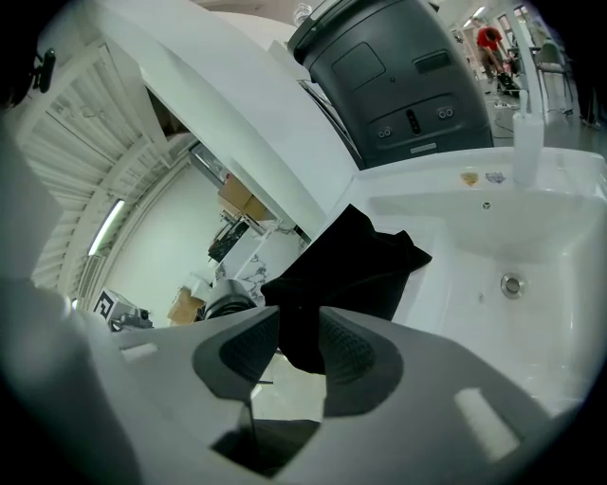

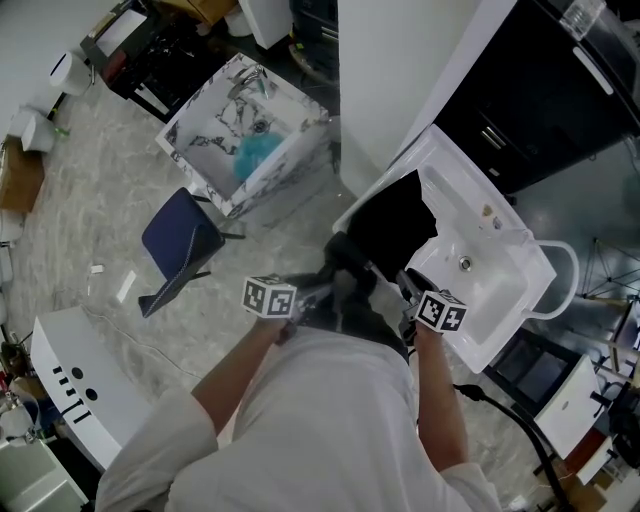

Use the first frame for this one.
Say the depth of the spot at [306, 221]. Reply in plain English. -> The camera is 52.4cm from the spot at [306, 221].
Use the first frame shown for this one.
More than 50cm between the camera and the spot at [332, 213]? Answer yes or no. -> no
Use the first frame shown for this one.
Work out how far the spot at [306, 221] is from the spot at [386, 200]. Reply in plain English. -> Around 28.0cm, point to point.
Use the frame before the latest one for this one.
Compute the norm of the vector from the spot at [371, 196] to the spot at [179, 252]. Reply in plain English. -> The distance is about 421.5cm.
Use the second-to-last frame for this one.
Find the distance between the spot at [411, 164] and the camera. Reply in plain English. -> Estimated at 29.3cm.
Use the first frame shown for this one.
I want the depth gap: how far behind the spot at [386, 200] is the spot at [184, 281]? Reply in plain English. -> 275.0cm farther.
